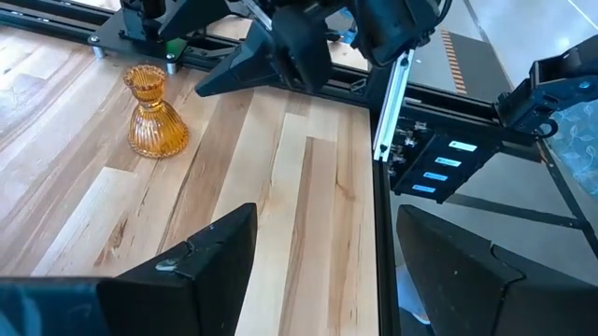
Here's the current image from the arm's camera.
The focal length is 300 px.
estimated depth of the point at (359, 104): 0.484 meters
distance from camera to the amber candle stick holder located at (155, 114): 0.334 meters
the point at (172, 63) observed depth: 0.441 meters
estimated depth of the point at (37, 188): 0.307 meters
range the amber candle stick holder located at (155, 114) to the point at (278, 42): 0.190 meters
